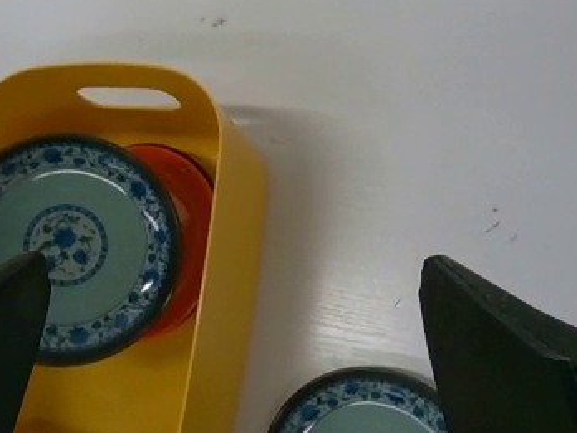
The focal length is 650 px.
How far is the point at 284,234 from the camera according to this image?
482 millimetres

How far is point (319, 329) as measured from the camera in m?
0.462

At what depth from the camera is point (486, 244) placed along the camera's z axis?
43.7 cm

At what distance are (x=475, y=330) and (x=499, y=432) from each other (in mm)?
17

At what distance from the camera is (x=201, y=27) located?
536 mm

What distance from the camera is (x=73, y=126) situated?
510 mm

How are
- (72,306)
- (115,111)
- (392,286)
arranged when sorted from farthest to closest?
(115,111)
(392,286)
(72,306)

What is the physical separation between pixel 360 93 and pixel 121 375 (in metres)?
0.281

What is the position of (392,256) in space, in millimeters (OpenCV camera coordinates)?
(71, 27, 455)

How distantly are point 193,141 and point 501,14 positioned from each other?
0.804 feet

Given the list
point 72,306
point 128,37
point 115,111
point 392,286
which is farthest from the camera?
point 128,37

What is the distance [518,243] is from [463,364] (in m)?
0.332

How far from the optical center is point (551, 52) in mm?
444

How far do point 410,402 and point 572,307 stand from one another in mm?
118

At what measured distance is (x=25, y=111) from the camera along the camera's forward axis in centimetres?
47.5

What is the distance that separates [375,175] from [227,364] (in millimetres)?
166

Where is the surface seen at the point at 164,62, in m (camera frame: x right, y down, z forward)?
(-0.105, -0.131, 0.541)

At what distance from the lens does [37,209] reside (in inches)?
16.38

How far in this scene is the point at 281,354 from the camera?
46.8cm

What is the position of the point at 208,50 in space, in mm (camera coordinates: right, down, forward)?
(-67, -137, 529)

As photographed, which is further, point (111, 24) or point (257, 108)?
point (111, 24)

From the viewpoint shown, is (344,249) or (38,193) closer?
(38,193)

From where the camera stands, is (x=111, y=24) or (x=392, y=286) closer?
(x=392, y=286)
